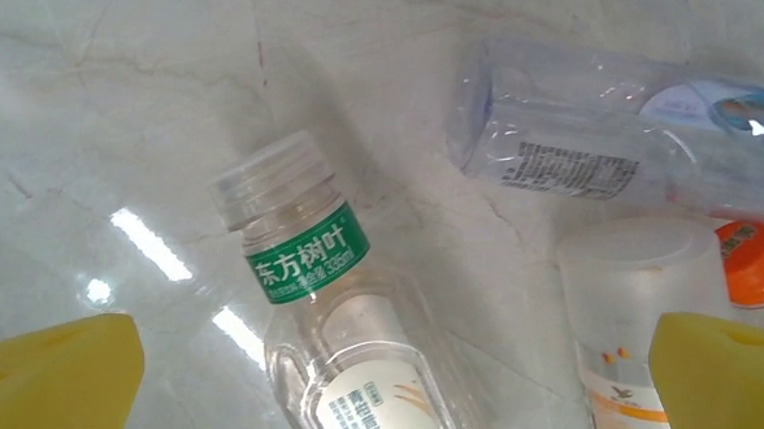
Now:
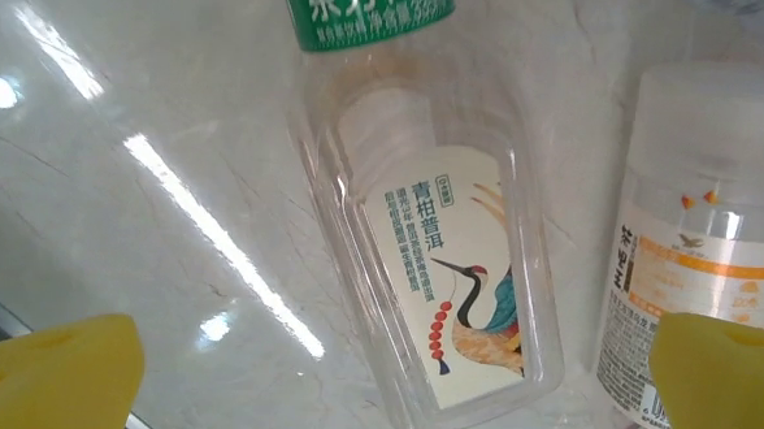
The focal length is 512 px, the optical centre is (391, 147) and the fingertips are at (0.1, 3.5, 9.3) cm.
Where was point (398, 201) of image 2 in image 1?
[339, 407]
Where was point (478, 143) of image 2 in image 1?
[391, 354]
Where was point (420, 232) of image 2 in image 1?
[362, 428]
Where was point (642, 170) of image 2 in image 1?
[576, 332]
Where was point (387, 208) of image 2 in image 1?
[333, 414]
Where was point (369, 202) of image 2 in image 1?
[319, 411]
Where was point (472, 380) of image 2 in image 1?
out of view
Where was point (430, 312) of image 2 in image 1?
out of view
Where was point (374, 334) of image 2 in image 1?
out of view
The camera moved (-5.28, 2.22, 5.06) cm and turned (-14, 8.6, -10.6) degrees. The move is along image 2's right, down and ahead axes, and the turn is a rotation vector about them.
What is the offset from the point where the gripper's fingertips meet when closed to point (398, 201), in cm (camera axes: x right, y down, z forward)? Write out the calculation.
In image 1: (339, 407)
Lens distortion: small
Without the rotation = (339, 407) rotated by (14, -8.6, 10.6) degrees = (234, 251)
Shift in x = 234 − 398 = -164 px
Pixels from centre = 234 − 391 = -157 px
Depth = (focal length × move right − pixels from centre × move ahead) / shift = (512 × (-5.28) − (-157) × 5.06) / (-164) = (-2703.36 − (-794.42)) / (-164) = -1908.94 / (-164) = 11.6 cm
Right of the camera = (x − centre x) × depth / focal length = (398 − 391) × 11.6 / 512 = 0.2 cm
Down from the camera = (y − centre y) × depth / focal length = (201 − 147) × 11.6 / 512 = 1.2 cm
From the fingertips = (right, down, depth) − fingertips = (0.2, 1.2, 11.6) − (0.1, 3.5, 9.3) = (0.1, -2.3, 2.3) cm
Is that point where the fingertips would close? no
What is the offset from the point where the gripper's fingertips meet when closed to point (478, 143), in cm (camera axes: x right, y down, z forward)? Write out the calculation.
In image 1: (391, 354)
Lens distortion: small
Without the rotation = (391, 354) rotated by (14, -8.6, 10.6) degrees = (291, 211)
Shift in x = 291 − 478 = -187 px
Pixels from centre = 291 − 391 = -100 px
Depth = (focal length × move right − pixels from centre × move ahead) / shift = (512 × (-5.28) − (-100) × 5.06) / (-187) = (-2703.36 − (-506)) / (-187) = -2197.36 / (-187) = 11.8 cm
Right of the camera = (x − centre x) × depth / focal length = (478 − 391) × 11.8 / 512 = 2.0 cm
Down from the camera = (y − centre y) × depth / focal length = (143 − 147) × 11.8 / 512 = -0.1 cm
From the fingertips = (right, down, depth) − fingertips = (2.0, -0.1, 11.8) − (0.1, 3.5, 9.3) = (1.9, -3.6, 2.5) cm
Is that point where the fingertips would close? no
